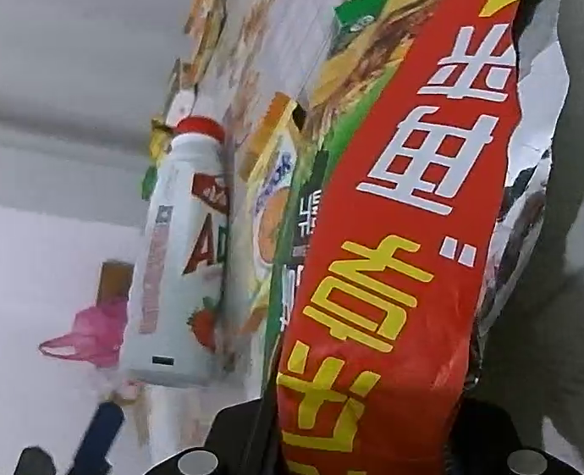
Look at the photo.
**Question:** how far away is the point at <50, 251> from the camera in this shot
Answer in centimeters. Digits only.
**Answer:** 137.8

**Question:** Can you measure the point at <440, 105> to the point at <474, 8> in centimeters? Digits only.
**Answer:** 2.5

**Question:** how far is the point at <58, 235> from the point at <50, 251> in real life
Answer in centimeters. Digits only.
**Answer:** 7.3

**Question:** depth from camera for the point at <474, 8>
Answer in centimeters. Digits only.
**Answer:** 9.5

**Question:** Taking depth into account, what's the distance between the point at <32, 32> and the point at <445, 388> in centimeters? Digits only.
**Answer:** 129.9

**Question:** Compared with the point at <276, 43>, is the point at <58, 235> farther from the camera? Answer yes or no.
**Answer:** yes

